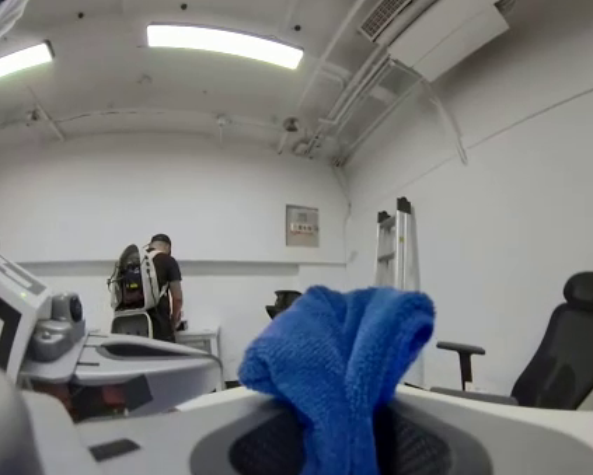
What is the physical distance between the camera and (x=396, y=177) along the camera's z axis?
2.209 meters

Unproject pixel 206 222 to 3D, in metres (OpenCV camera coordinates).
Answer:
(-1.060, -0.198, 2.538)

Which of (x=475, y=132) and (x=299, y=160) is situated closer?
(x=475, y=132)

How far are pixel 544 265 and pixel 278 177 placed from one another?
9.763 ft

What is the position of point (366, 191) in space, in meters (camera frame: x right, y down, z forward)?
(0.913, -0.644, 2.734)

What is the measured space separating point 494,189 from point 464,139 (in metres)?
0.565

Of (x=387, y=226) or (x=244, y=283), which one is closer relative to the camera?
(x=387, y=226)

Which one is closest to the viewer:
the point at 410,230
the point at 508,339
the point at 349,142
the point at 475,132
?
the point at 508,339

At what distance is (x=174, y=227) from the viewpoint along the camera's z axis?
7.923 ft

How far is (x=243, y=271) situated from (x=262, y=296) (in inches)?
15.32

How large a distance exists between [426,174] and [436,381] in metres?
1.968

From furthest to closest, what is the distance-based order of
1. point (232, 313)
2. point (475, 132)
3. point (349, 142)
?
point (349, 142) > point (232, 313) > point (475, 132)

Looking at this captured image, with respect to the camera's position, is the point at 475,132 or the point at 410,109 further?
the point at 410,109

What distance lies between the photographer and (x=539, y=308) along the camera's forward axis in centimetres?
68.5

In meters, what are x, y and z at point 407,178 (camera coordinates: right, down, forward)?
(1.135, -0.666, 2.032)

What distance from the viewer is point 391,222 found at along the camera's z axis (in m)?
2.059

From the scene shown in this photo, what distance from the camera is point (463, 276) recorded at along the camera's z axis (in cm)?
127.9

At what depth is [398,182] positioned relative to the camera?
2156 mm

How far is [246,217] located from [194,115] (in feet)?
4.678

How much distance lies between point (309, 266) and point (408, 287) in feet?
4.559

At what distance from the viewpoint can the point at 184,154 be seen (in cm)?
264.8

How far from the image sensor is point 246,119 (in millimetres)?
2533

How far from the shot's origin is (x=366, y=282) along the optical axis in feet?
8.074
